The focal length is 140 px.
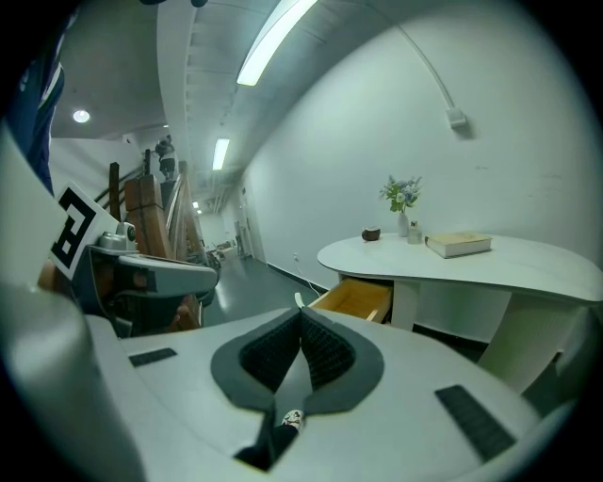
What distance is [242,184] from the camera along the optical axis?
322.5 cm

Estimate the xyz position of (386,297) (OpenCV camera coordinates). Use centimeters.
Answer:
(31.0, 21.3, 44.9)

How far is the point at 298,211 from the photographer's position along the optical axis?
1.620 metres

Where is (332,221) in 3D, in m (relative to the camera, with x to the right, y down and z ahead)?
(0.276, -0.147, 1.242)

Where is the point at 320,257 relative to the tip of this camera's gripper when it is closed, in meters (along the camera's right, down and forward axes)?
(0.096, 0.034, 0.525)

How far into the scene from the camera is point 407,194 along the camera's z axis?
51.5 cm

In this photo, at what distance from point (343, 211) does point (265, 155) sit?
5.392 feet

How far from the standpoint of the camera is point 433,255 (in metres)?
0.385

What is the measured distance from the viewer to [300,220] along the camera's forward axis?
163.5cm

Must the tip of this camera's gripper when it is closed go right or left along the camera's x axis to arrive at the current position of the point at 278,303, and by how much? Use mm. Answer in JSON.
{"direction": "left", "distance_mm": 258}

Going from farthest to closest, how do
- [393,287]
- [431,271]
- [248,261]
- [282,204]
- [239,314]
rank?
[248,261], [282,204], [239,314], [393,287], [431,271]

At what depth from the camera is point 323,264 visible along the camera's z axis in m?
0.550

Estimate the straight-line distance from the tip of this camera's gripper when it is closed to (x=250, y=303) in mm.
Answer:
1810

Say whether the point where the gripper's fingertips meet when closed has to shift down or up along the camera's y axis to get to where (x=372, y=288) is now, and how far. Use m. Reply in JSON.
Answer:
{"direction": "down", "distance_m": 0.155}

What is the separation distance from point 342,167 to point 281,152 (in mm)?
996

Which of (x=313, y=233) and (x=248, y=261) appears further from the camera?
(x=248, y=261)

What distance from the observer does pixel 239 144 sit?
2.350 metres

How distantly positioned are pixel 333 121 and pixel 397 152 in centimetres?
59.8

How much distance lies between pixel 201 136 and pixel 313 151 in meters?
2.038

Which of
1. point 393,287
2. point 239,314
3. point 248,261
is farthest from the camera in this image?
point 248,261

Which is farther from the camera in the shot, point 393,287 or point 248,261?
point 248,261

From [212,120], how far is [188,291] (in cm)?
256.3

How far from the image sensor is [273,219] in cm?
220.2

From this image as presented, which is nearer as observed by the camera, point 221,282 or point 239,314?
point 239,314

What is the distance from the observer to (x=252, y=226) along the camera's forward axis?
10.417ft

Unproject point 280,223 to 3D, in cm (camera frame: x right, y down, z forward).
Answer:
(-30.3, -21.4, 205.0)

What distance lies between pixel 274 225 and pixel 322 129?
1.518 m
